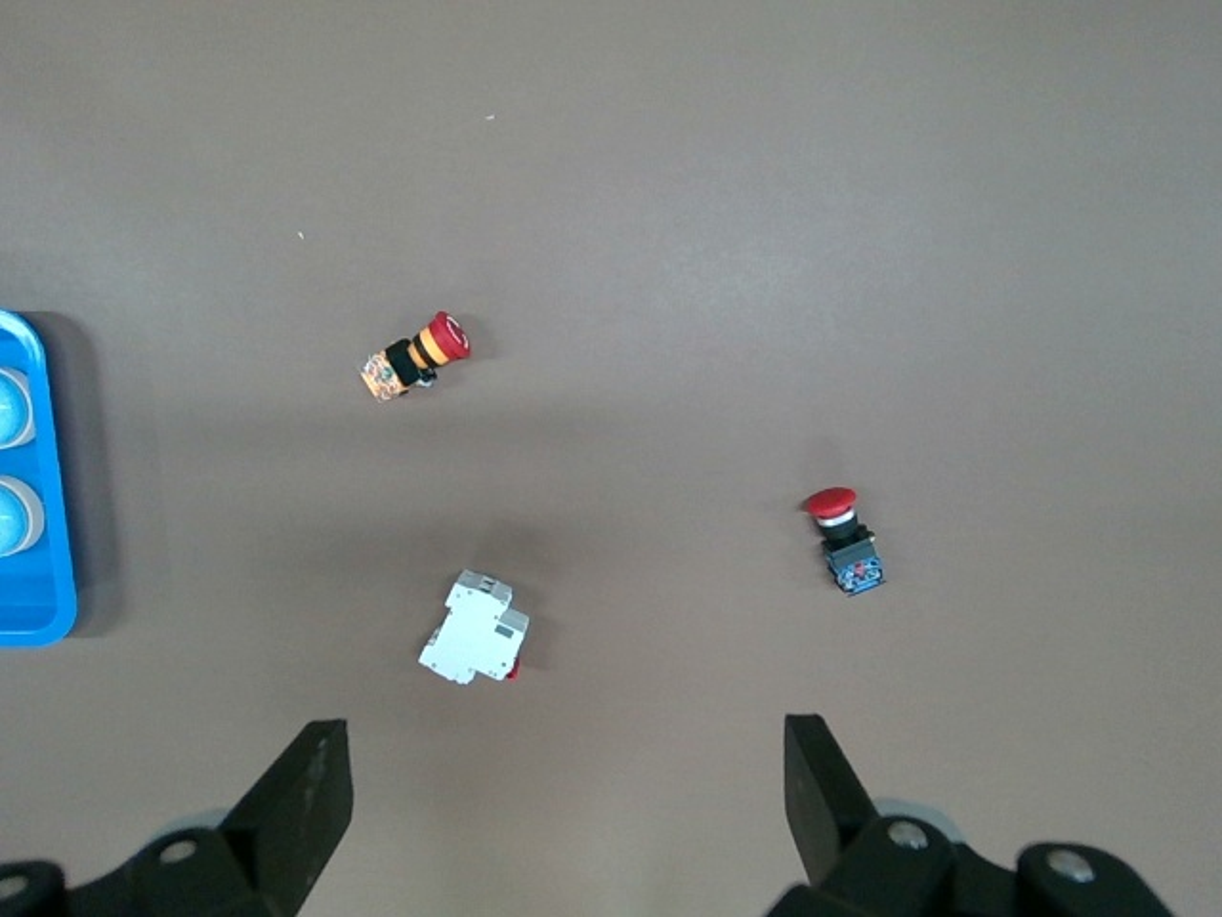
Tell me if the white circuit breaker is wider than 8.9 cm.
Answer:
No.
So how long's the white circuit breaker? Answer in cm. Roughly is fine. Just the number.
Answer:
8
